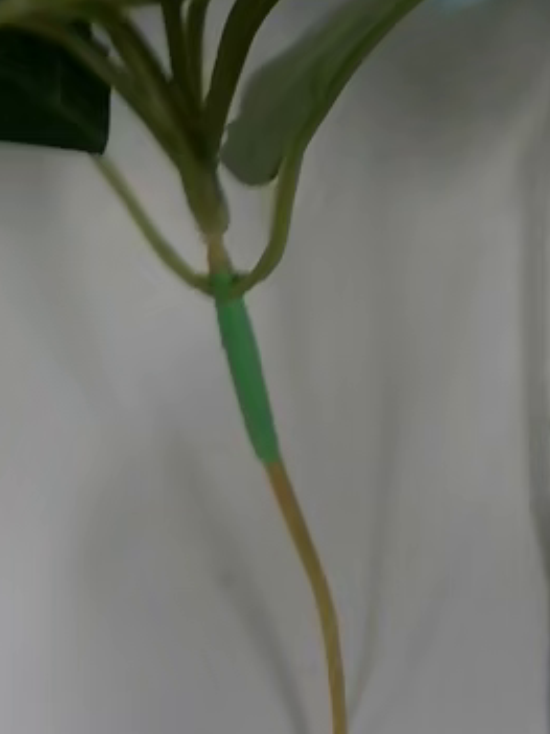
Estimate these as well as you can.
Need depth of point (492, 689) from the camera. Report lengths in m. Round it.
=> Around 0.22 m.
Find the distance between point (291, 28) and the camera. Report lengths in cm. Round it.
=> I'd estimate 13 cm.
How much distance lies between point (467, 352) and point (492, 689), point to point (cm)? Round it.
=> It's about 10 cm.
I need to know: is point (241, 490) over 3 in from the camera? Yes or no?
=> Yes
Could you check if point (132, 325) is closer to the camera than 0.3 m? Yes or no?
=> Yes
